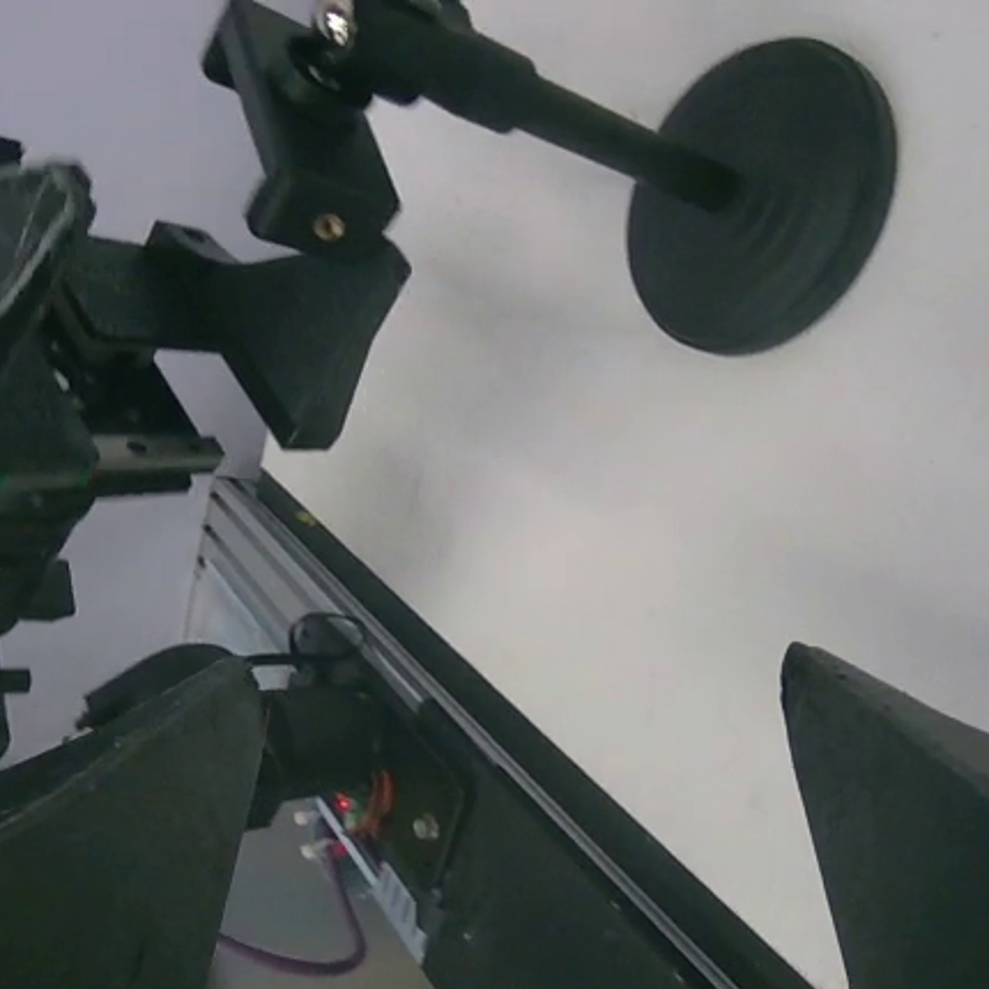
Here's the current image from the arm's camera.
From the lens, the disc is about 32.5 centimeters away.
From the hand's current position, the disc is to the right.
